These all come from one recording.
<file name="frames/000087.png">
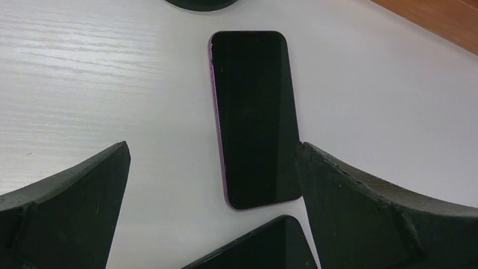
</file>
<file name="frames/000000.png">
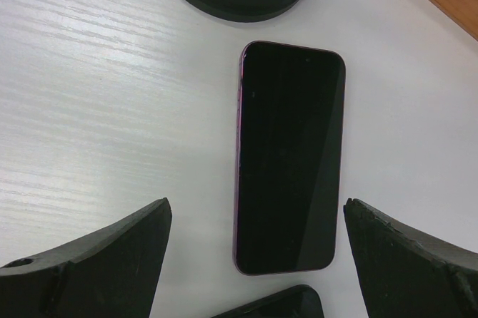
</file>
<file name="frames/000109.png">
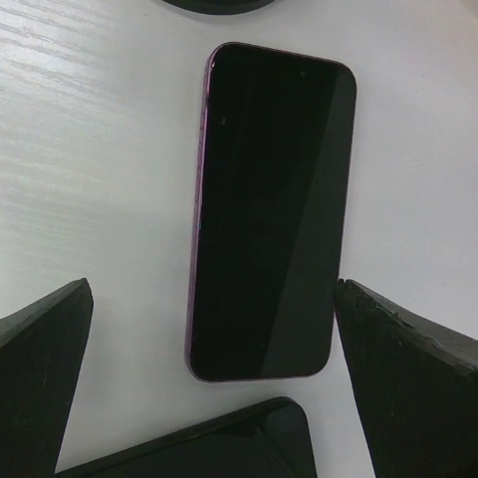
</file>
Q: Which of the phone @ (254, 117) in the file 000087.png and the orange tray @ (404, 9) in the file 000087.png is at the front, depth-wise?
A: The phone
